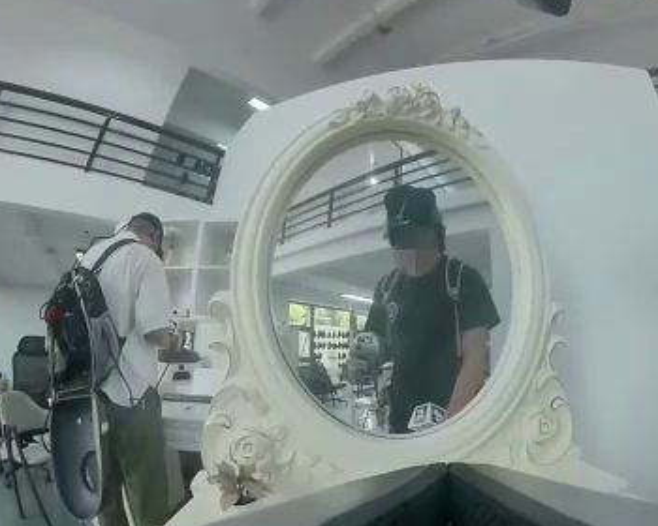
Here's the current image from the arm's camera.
point column 371, row 449 distance from lens	15 inches
spatial distance point column 450, row 185 to point column 203, row 147	172 inches
front-most of point column 450, row 185, point column 235, row 170	Point column 450, row 185
point column 549, row 179 range from camera	28 inches
point column 203, row 147 distance to camera	163 inches
point column 322, row 427 compared to point column 211, row 117, nearer	Point column 322, row 427
